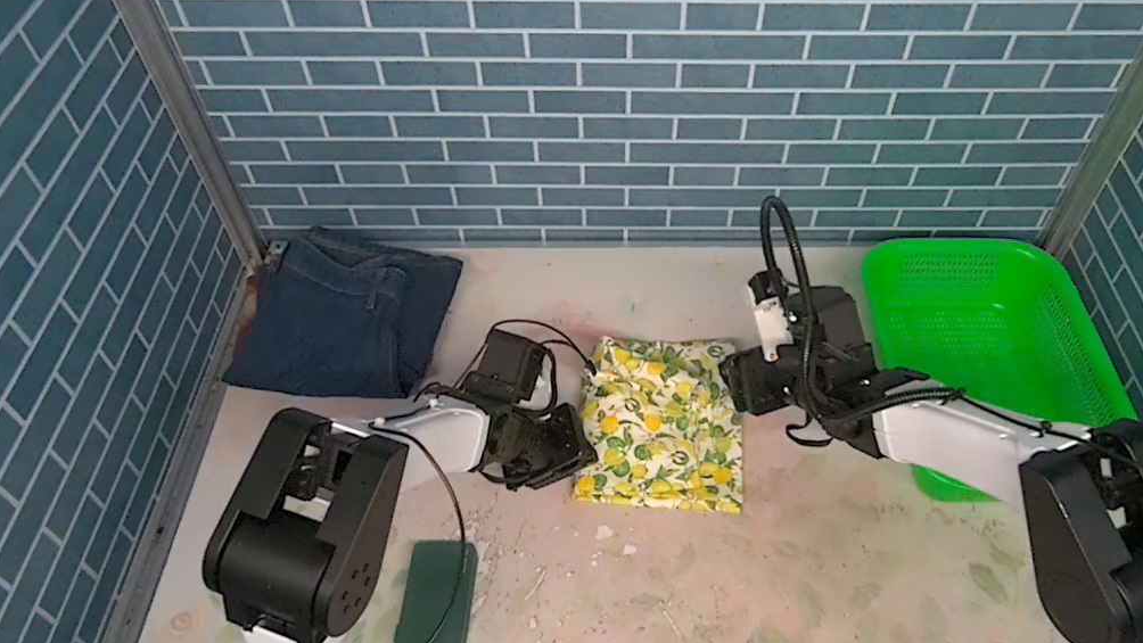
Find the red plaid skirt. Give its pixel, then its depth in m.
(255, 283), 1.123 m
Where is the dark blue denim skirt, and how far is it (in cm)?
(336, 312), 107.6 cm
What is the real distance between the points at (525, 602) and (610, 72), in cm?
64.0
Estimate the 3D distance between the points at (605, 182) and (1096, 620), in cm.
84.0
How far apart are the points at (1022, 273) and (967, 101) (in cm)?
24.2
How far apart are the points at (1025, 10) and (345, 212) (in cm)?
94.4
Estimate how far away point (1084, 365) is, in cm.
101.3
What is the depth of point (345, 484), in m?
0.532
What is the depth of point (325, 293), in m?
1.092
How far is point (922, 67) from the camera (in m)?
1.053
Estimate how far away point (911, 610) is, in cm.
90.0
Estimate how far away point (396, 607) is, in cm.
88.6
